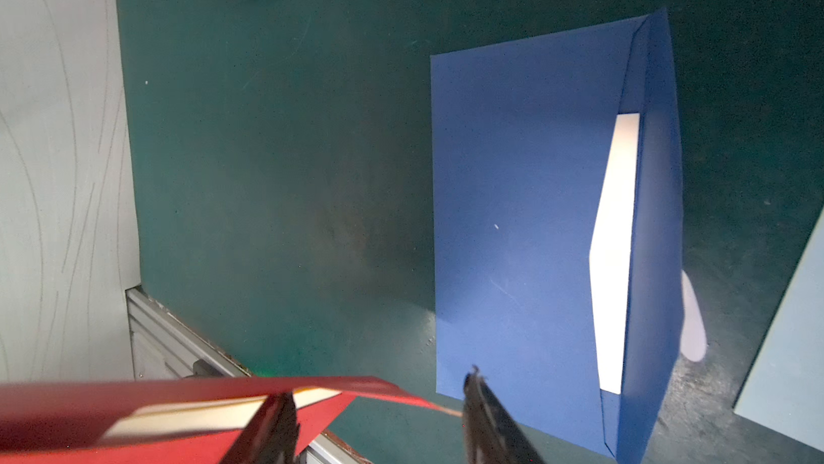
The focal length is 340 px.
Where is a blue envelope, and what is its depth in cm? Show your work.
Position in the image: (532, 102)
Edge pixels: (554, 34), (562, 438)
Size in pixels = √((562 - 554)² + (438 - 34)²) = 404 px
True size ≈ 21.6 cm
Distance = focal length × true size / size in pixels = 340 × 21.6 / 404 = 18.2 cm
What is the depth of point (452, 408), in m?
0.24
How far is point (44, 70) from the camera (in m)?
0.40
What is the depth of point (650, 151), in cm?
16.1
